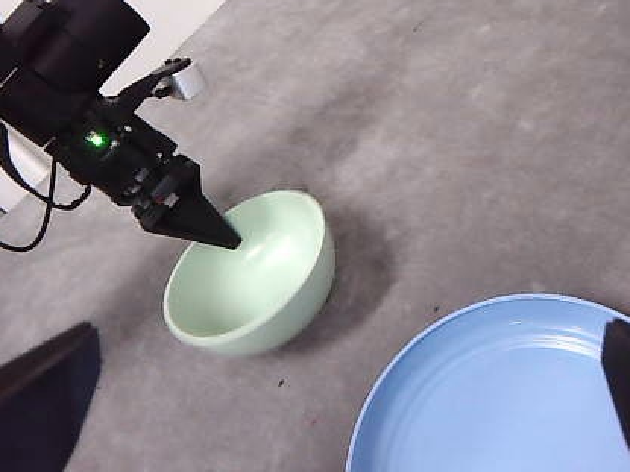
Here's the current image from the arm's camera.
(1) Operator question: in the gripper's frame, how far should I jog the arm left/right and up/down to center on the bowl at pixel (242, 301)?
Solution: left by 85mm; down by 210mm
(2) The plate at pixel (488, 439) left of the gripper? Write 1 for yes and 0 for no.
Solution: 0
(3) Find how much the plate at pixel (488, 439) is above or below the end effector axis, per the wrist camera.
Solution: down by 205mm
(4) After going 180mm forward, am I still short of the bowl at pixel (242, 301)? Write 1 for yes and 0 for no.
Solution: 1
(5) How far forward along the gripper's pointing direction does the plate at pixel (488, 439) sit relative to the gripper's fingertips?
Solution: 203mm
